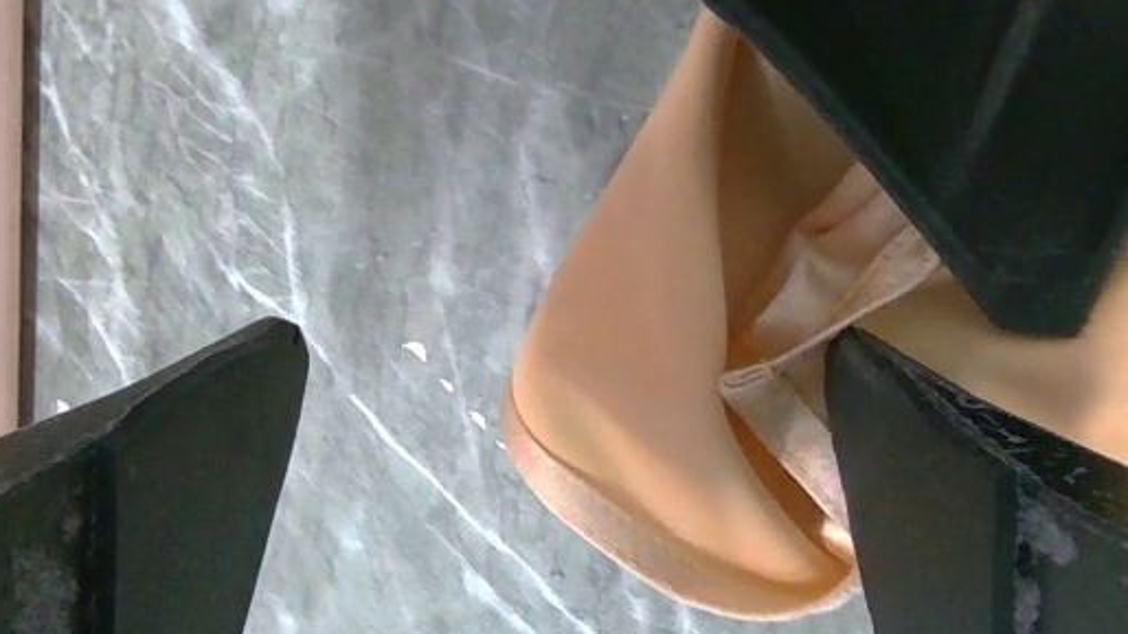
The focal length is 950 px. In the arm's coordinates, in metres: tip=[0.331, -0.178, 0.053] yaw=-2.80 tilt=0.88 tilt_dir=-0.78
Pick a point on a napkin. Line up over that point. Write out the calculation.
Napkin: pixel (639, 332)
Going straight down, the gripper lands at: (605, 320)
Gap right in the picture ≈ 0.007 m
Gap up in the picture ≈ -0.001 m
Picture right, in the arm's axes = (cos(yaw), sin(yaw)) = (cos(-2.80), sin(-2.80)) = (-0.942, -0.335)
Picture up, in the arm's axes = (-sin(yaw), cos(yaw)) = (0.335, -0.942)
Move = gap right × picture right + gap up × picture up = 0.007 × (-0.942, -0.335) + (-0.001) × (0.335, -0.942) = (-0.007, -0.001) m
Target = tip + move = (0.331, -0.178) + (-0.007, -0.001) = (0.324, -0.179) m
Distance to move = √((-0.007)² + (-0.001)²) = 0.007 m
Lined up already (within 0.02 m)? 0.007 < 0.02, so yes
